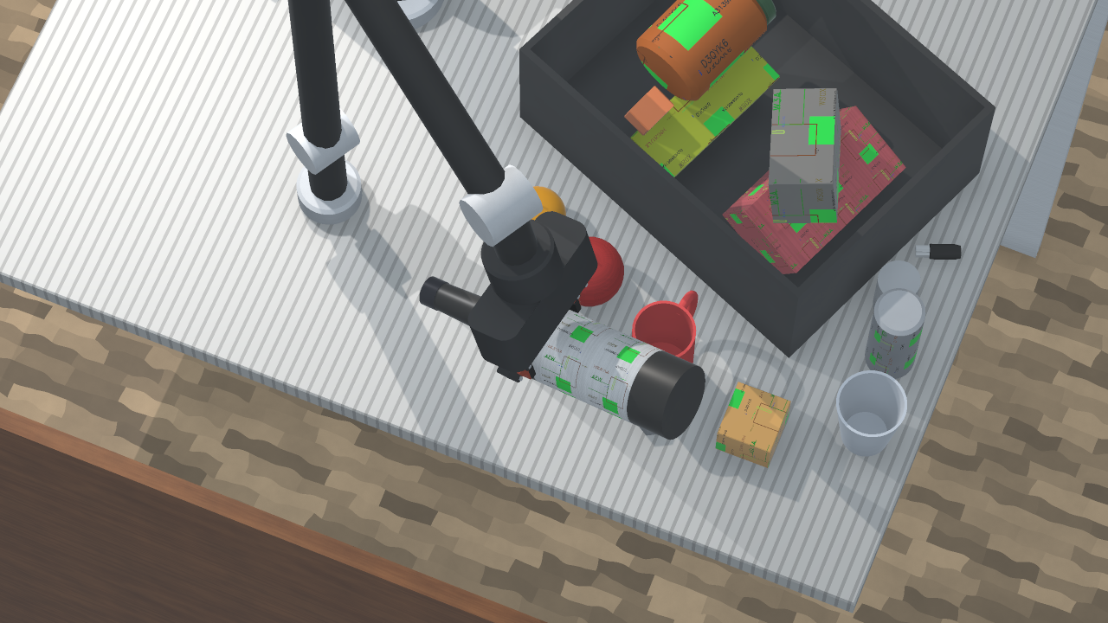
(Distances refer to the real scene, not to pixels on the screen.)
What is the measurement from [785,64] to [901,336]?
1.321 feet

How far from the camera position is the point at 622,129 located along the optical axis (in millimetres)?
4368

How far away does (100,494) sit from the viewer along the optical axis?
13.501 feet

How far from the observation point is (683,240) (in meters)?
4.258

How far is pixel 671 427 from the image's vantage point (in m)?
3.847

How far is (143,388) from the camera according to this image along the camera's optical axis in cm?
521.5

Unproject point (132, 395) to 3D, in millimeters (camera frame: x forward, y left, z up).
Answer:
(5212, 544, -109)

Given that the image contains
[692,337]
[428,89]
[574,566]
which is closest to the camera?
[428,89]

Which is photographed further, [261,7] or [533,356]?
[261,7]

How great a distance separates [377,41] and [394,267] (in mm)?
665

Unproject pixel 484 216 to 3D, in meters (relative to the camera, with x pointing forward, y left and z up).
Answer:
(3.687, 0.064, 0.087)

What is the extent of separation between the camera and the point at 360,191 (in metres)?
4.312

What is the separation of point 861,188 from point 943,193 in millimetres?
91

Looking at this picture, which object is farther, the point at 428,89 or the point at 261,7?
the point at 261,7

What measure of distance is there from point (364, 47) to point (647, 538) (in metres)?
0.991

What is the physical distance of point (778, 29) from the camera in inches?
173.73

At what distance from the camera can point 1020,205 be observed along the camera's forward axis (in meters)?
5.163

